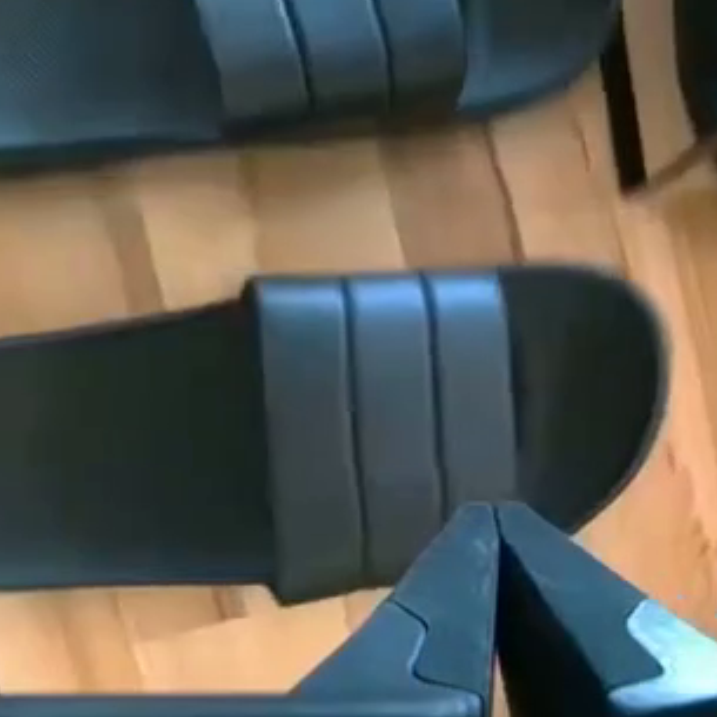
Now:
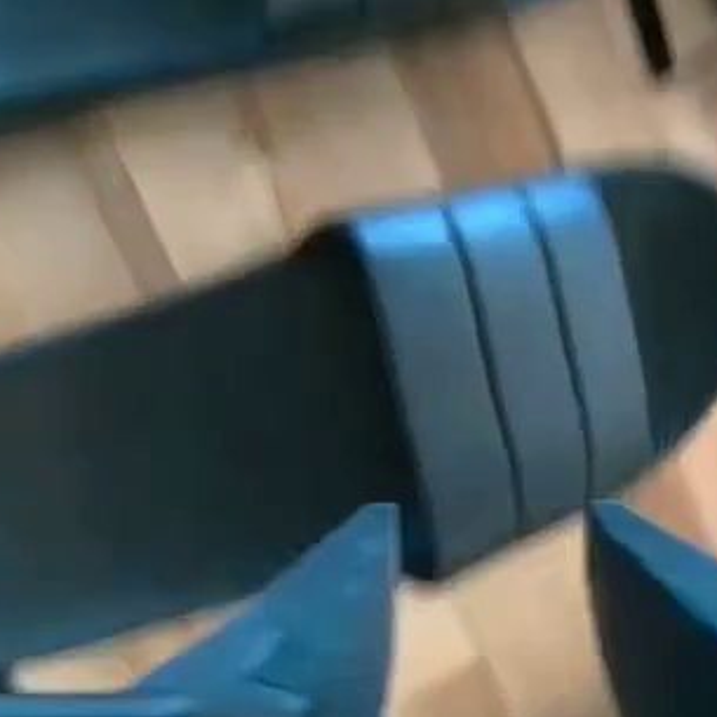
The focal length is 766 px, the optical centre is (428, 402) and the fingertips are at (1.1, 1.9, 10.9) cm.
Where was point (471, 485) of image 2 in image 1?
[321, 521]
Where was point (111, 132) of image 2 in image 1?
[134, 184]
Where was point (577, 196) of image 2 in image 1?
[475, 287]
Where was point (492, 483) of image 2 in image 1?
[342, 524]
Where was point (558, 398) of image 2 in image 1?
[419, 462]
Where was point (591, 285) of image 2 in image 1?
[472, 364]
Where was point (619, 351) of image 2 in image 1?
[491, 429]
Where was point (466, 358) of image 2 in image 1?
[334, 409]
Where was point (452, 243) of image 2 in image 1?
[341, 311]
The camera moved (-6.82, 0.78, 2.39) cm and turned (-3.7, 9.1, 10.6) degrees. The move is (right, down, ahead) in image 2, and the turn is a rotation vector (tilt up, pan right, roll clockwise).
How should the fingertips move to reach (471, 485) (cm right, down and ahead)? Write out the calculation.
Match in image 1: (321, 521)
Lens distortion: small
Corrected for the turn = (321, 521) rotated by (3.7, -9.1, -10.6) degrees = (215, 504)
Shift in x = 215 - 471 = -256 px
Pixels from centre = 215 - 428 = -213 px
Depth = (focal length · move right - pixels from centre · move ahead) / shift = (766 · (-6.82) - (-213) · 2.39) / (-256) = (-5224.12 - (-509.07)) / (-256) = -4715.05 / (-256) = 18.4 cm
Right of the camera = (x - centre x) · depth / focal length = (471 - 428) · 18.4 / 766 = 1.0 cm
Down from the camera = (y - centre y) · depth / focal length = (485 - 402) · 18.4 / 766 = 2.0 cm
Offset = (right, down, depth) - fingertips = (1.0, 2.0, 18.4) - (1.1, 1.9, 10.9) = (-0.1, 0.1, 7.5) cm
Between the fingers? no
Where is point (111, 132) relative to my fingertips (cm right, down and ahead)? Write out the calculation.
Match in image 1: (134, 184)
Lens distortion: small
Corrected for the turn = (134, 184) rotated by (3.7, -9.1, -10.6) degrees = (-68, 185)
Shift in x = -68 - 111 = -179 px
Pixels from centre = -68 - 428 = -496 px
Depth = (focal length · move right - pixels from centre · move ahead) / shift = (766 · (-6.82) - (-496) · 2.39) / (-179) = (-5224.12 - (-1185.44)) / (-179) = -4038.68 / (-179) = 22.6 cm
Right of the camera = (x - centre x) · depth / focal length = (111 - 428) · 22.6 / 766 = -9.4 cm
Down from the camera = (y - centre y) · depth / focal length = (132 - 402) · 22.6 / 766 = -8.0 cm
Offset = (right, down, depth) - fingertips = (-9.4, -8.0, 22.6) - (1.1, 1.9, 10.9) = (-10.5, -9.9, 11.7) cm
Between the fingers? no
